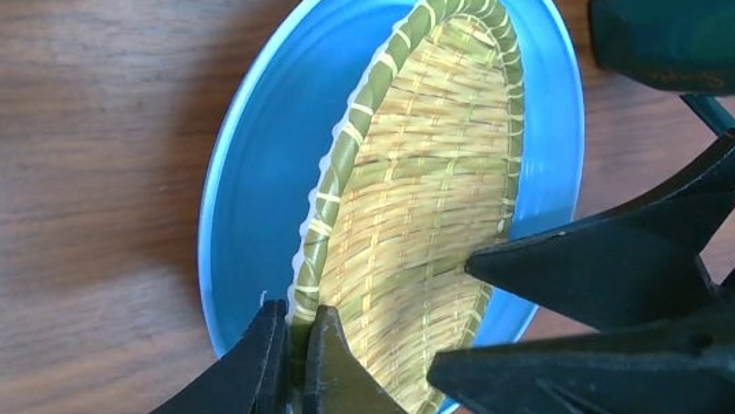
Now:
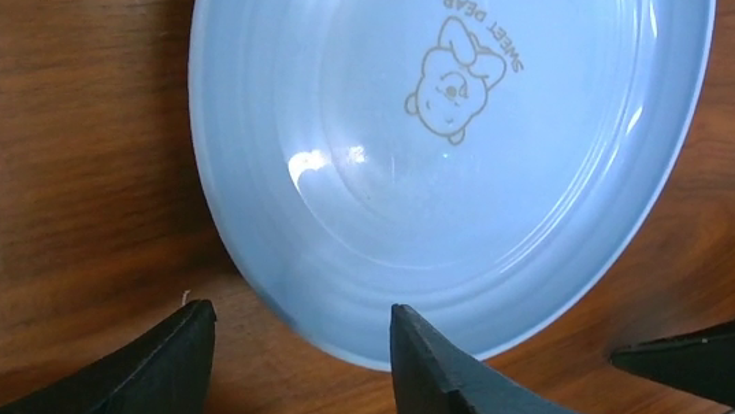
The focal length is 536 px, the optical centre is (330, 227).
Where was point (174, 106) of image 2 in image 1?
[166, 239]
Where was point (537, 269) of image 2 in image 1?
hidden
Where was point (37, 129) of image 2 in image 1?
[64, 258]
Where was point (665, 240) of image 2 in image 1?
hidden
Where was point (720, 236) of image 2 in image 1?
hidden
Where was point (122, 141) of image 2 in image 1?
[125, 266]
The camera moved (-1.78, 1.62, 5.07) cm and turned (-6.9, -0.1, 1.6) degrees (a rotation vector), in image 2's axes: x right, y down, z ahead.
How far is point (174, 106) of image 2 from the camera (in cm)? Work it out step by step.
In image 1: (166, 239)
Lens distortion: small
With the camera's turn undone = (166, 239) rotated by (6.9, 0.1, -1.6) degrees = (166, 179)
Shift in y = 179 - 106 = 73 px
Pixels from centre = 179 - 227 = -48 px
Depth = (focal length · move down - pixels from centre · move ahead) / shift = (536 · 1.62 - (-48) · 5.07) / 73 = (868.32 - (-243.36)) / 73 = 1111.68 / 73 = 15.2 cm
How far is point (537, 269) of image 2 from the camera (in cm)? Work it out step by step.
In image 1: hidden, so can't triangulate
Estimated depth ≈ 22.1 cm
